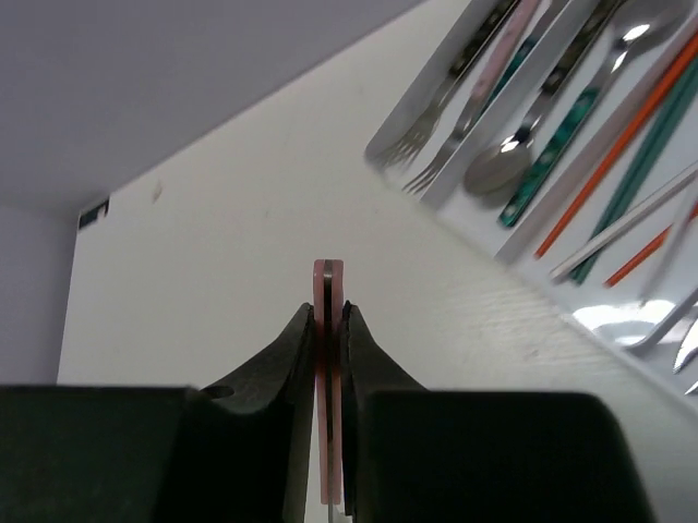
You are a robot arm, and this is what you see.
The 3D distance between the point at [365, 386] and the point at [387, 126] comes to 34 centimetres.
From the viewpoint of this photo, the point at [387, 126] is 39 centimetres away.
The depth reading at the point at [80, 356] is 69 centimetres.
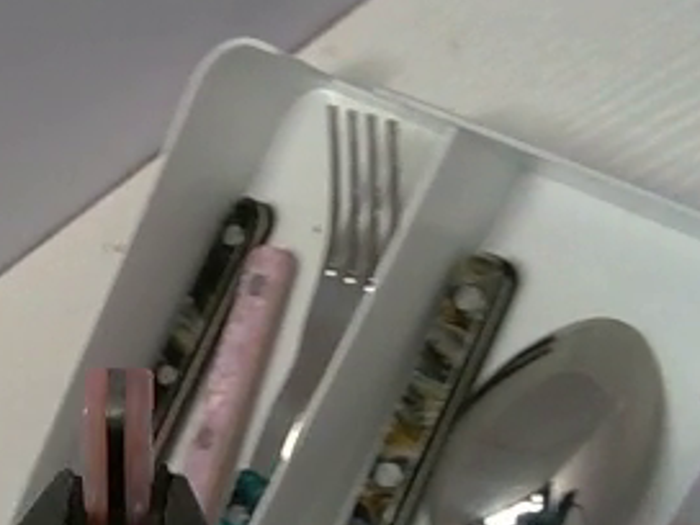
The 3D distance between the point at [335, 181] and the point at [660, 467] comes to 11 centimetres.
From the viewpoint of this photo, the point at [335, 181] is 28 centimetres away.
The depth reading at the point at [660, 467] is 22 centimetres.
